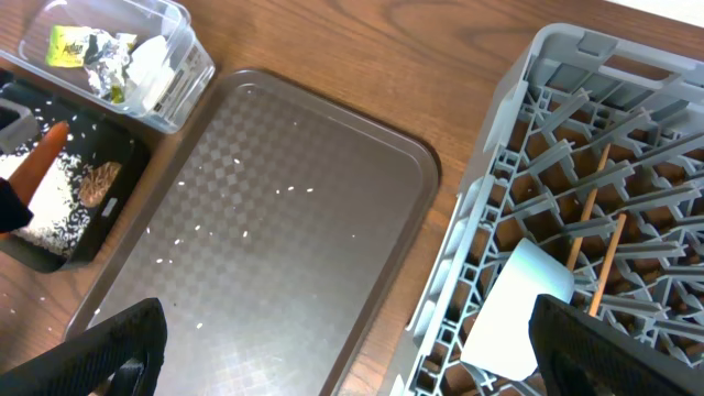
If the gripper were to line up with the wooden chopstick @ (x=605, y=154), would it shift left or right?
My answer: right.
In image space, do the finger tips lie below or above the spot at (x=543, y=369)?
The finger tips appear above the spot at (x=543, y=369) in the photo.
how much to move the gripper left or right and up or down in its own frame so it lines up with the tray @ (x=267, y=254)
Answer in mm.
In the gripper frame, pointing the fingers straight at the tray @ (x=267, y=254) calls for a shift of 94 mm left and 159 mm down.
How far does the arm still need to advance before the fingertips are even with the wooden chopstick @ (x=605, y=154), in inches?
11.7 in more.
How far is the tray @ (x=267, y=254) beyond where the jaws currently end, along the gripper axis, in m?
About 0.271 m, forward only.
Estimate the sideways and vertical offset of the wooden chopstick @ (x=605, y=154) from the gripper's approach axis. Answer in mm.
Move the gripper 276 mm right and 47 mm down.
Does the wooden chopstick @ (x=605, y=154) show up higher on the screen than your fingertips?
Yes.
